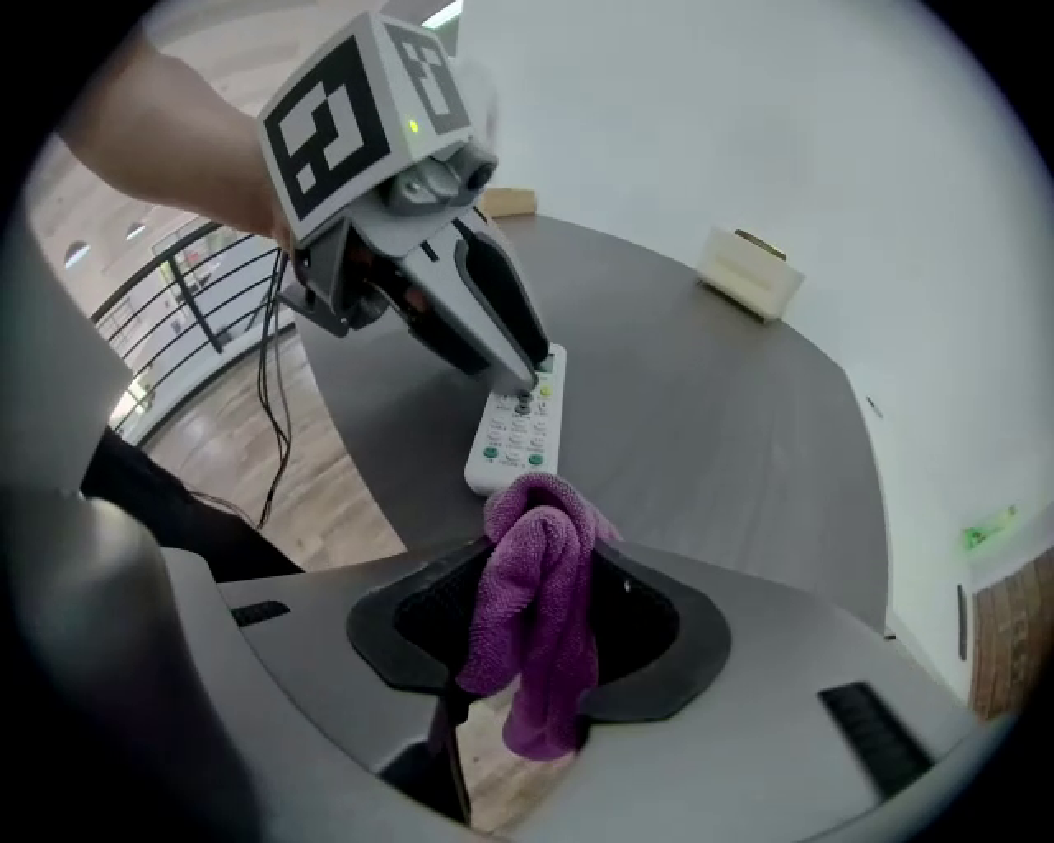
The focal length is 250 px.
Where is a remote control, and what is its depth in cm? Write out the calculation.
Pixel: (517, 437)
Edges: (482, 416), (561, 423)
Apparent span = √((561 − 482)² + (423 − 416)²) = 79 px
True span ≈ 4.8 cm
Depth = focal length × true span / apparent span = 250 × 4.8 / 79 = 15.2 cm
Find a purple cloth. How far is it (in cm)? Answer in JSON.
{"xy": [529, 631], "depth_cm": 7.4}
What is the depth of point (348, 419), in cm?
16.3
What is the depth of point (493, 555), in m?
0.081
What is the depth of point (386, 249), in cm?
7.5
